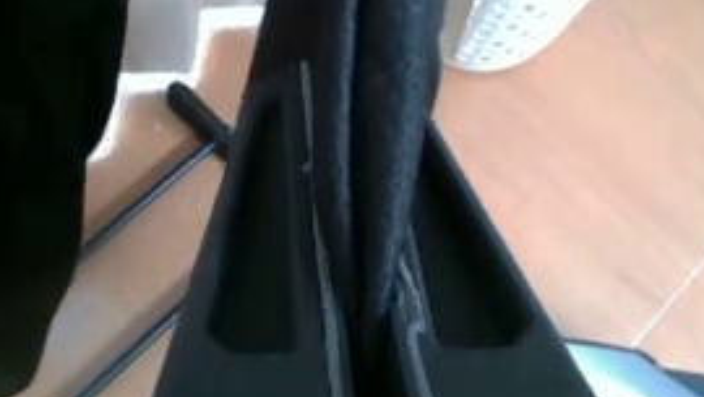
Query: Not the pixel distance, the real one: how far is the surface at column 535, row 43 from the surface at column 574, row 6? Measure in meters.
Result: 0.12 meters
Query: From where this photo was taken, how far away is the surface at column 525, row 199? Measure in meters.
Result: 1.44 meters
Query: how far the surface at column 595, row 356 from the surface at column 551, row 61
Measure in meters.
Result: 0.63 meters
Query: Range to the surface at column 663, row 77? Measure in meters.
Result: 1.57 meters
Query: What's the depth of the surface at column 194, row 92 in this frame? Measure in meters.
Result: 1.36 meters
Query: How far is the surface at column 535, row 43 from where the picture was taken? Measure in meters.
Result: 1.38 meters
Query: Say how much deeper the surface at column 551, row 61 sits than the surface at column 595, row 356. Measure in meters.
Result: 0.45 meters
